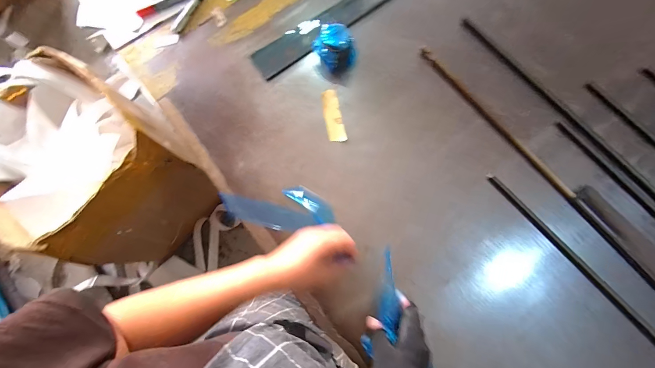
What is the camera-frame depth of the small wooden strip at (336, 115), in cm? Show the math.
Edge pixels: (326, 90), (339, 142)
Actual size across the view ≈ 10.1 cm
Size in the image = sqrt((339 - 326)^2 + (142 - 90)^2) = 54 px
Focal length ≈ 290 px
Depth = focal length * actual size / size in the image = 290 * 10.1 / 54 = 54.2 cm
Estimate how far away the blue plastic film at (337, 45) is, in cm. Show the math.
Edge pixels: (334, 22), (334, 74)
Actual size across the view ≈ 9.8 cm
Size in the image = 74 - 22 = 52 px
Depth = focal length * actual size / size in the image = 290 * 9.8 / 52 = 54.7 cm
